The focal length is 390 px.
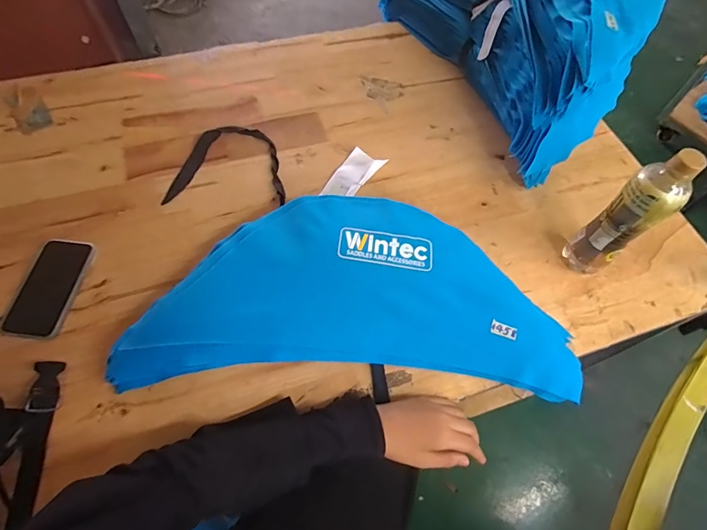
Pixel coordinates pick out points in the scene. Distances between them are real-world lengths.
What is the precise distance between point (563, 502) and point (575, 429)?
0.24 metres

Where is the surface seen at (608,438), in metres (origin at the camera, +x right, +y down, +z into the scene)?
(0.808, 0.547, 1.194)

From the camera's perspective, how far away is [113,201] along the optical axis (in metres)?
0.63

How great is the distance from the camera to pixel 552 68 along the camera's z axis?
0.56m

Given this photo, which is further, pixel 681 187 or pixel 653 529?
pixel 653 529

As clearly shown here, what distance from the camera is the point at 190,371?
0.49 m

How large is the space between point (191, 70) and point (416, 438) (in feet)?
2.52

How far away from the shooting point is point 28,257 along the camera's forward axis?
1.887 ft

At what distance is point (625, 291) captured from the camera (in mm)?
585

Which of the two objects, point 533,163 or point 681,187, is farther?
point 533,163

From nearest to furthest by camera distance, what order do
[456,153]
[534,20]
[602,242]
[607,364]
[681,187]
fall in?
[681,187] → [602,242] → [534,20] → [456,153] → [607,364]

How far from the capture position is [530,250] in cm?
61.5

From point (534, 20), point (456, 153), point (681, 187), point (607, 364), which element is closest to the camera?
point (681, 187)

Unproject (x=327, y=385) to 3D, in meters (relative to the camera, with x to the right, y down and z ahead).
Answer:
(-0.033, 0.157, 0.504)

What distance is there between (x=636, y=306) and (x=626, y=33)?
0.37 m

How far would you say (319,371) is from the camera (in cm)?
50.9

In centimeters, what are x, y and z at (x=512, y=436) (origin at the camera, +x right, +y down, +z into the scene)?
(55.7, 60.0, 132.8)

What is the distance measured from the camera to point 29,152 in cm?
67.3

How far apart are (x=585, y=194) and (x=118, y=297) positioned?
76.3cm

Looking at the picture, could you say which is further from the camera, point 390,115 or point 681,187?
point 390,115

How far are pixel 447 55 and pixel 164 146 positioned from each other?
58.5 centimetres

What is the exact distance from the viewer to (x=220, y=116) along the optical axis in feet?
2.42

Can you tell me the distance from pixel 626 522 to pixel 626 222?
16.88 inches
